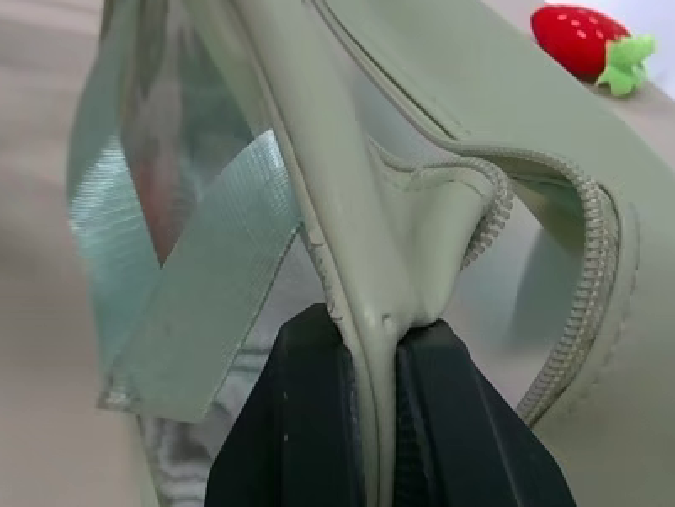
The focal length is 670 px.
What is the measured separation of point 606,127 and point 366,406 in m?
0.08

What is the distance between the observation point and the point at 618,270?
0.293 ft

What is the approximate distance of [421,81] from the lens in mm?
127

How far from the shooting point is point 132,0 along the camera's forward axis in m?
0.18

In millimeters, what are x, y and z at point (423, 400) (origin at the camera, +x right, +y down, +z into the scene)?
(9, 15, 69)

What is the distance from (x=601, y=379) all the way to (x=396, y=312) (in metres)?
0.03

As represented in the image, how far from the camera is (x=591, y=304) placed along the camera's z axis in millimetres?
85

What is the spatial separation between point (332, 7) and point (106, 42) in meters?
0.09

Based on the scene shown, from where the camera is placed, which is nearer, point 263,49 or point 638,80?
point 263,49

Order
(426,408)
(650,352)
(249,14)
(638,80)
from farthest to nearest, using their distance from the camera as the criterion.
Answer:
(638,80) → (249,14) → (650,352) → (426,408)

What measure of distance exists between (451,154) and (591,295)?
3.4 cm

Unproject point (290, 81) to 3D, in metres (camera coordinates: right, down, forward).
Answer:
(-0.007, -0.026, 0.101)

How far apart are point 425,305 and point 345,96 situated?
37 millimetres

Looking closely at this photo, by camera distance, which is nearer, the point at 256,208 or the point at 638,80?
the point at 256,208

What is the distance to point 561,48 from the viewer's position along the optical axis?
63.9 cm

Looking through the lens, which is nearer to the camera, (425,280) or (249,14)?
(425,280)

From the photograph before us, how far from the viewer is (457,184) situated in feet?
0.31

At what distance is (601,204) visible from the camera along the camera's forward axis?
0.09 m

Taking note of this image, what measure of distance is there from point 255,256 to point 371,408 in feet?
0.13

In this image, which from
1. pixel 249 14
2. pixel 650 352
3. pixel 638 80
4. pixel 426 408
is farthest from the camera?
pixel 638 80

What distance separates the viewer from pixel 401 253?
89 mm

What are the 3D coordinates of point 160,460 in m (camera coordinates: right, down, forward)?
(-0.054, 0.063, 0.200)

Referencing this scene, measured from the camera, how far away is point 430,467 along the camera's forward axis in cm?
6.4
